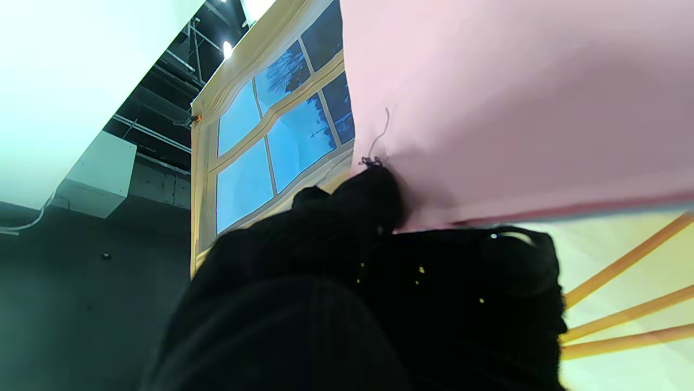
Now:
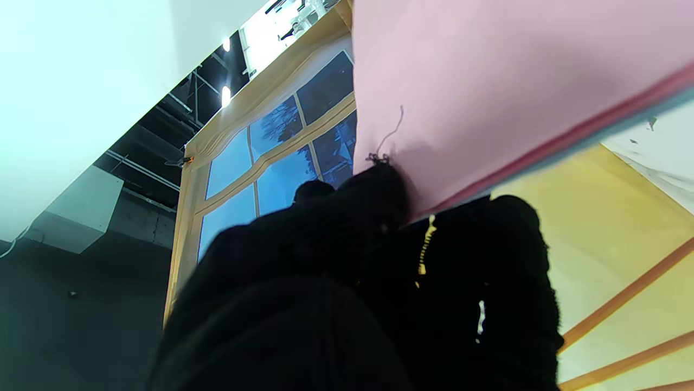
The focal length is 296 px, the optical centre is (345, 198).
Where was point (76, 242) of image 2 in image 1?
[100, 207]
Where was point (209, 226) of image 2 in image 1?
[224, 183]
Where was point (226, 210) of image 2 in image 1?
[240, 167]
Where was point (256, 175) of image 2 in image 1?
[266, 129]
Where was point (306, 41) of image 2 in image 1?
out of view
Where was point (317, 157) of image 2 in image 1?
[328, 106]
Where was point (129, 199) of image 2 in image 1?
[145, 164]
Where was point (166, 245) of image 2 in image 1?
[186, 206]
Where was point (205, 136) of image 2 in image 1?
[210, 93]
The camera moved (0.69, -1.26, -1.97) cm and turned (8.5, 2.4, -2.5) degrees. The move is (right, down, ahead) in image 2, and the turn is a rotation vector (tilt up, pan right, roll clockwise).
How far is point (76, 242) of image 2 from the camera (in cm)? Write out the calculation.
In image 1: (100, 207)
Lens distortion: small
With the camera's turn undone = (100, 207) rotated by (-8.5, -2.4, 2.5) degrees = (74, 241)
Disparity in x = 74 - 76 = -2 px, too small to triangulate
Depth by eye ~ 207.6 cm
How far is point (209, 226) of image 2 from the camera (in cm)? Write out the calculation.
In image 1: (224, 183)
Lens distortion: small
With the camera's turn undone = (224, 183) rotated by (-8.5, -2.4, 2.5) degrees = (209, 221)
Disparity in y = 221 - 226 = -5 px, too small to triangulate
Depth by eye ~ 84.7 cm
